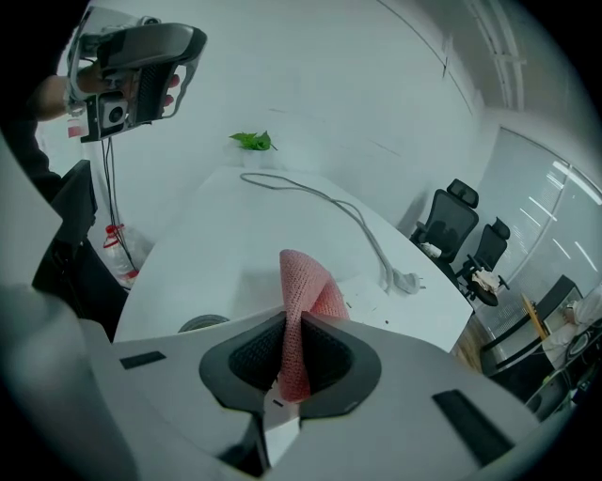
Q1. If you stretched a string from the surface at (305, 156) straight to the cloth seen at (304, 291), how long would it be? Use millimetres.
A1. Around 839 mm

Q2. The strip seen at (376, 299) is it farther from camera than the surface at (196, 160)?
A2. No

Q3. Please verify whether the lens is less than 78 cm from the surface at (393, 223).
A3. No

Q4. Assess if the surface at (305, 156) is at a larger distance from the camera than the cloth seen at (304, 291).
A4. Yes

